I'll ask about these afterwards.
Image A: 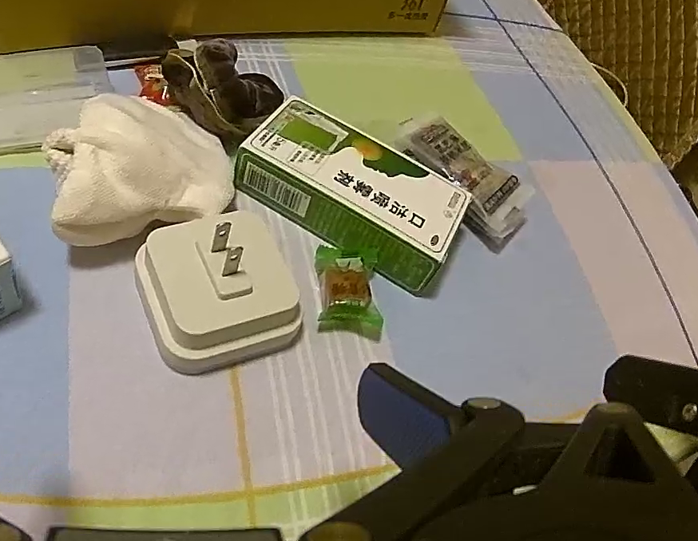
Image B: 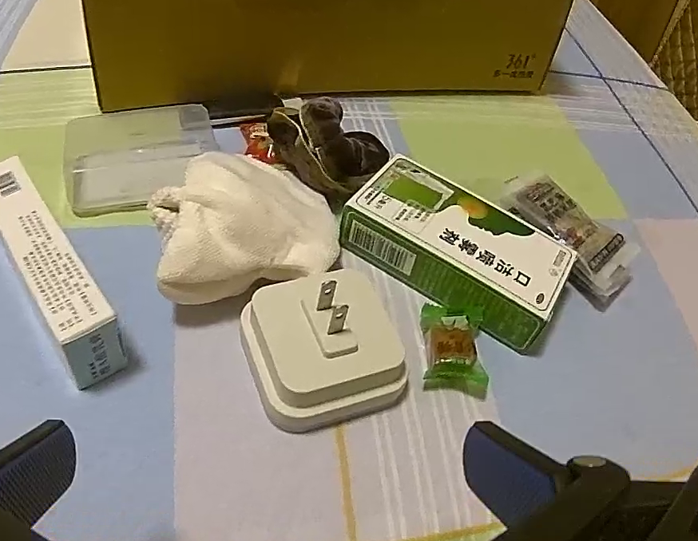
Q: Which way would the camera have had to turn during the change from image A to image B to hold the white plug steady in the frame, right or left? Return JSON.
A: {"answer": "right"}
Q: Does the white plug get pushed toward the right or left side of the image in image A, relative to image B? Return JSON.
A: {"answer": "left"}
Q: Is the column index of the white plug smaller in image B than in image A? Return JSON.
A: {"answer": "no"}
